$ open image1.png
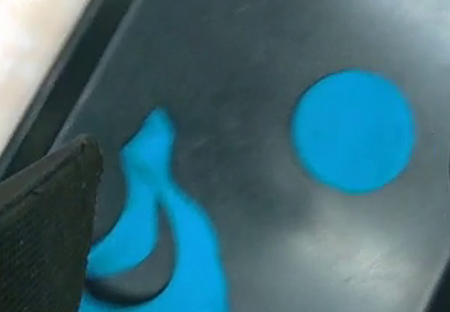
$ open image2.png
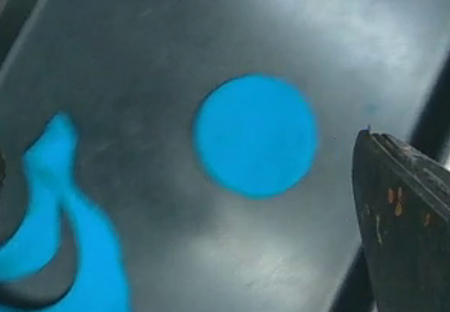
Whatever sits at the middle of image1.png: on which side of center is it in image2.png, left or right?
left

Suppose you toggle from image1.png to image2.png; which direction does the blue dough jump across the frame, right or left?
left

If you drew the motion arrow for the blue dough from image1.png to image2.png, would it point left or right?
left

